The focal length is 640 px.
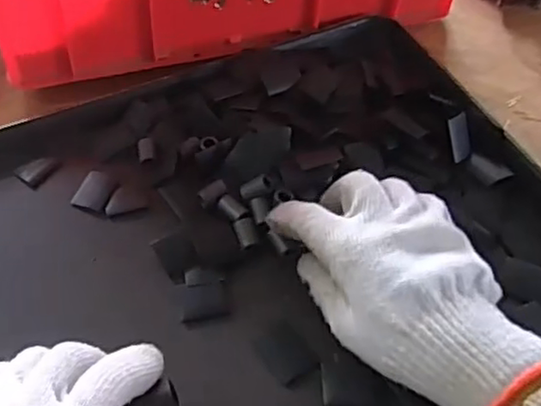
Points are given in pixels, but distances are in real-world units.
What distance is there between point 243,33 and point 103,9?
12.5 cm

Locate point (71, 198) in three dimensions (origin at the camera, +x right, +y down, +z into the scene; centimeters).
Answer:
(-14.8, -0.3, 46.2)

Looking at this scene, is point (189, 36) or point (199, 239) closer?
point (199, 239)

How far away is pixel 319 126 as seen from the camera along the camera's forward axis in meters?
0.484

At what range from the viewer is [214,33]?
0.524 m

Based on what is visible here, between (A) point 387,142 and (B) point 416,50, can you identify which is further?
(B) point 416,50

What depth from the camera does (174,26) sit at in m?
0.504

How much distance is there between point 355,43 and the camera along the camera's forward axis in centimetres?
54.0

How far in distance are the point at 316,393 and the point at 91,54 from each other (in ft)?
1.000

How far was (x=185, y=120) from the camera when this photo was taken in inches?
18.89

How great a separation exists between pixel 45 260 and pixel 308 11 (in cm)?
29.7

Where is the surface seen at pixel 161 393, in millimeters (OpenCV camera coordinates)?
(-55, 93, 320)

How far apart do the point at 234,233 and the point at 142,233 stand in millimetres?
64

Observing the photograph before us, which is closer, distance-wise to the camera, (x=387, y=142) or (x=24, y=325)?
(x=24, y=325)

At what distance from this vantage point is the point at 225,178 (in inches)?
17.92

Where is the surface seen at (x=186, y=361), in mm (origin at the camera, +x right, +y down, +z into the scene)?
(-53, 96, 399)

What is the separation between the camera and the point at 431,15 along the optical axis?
0.585m

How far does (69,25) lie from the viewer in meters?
0.472

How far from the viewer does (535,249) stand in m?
0.456

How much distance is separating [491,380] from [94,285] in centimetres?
24.0

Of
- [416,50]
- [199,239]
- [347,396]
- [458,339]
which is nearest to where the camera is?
[458,339]

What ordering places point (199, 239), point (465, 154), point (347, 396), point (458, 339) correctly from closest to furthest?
1. point (458, 339)
2. point (347, 396)
3. point (199, 239)
4. point (465, 154)

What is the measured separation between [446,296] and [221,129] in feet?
0.664
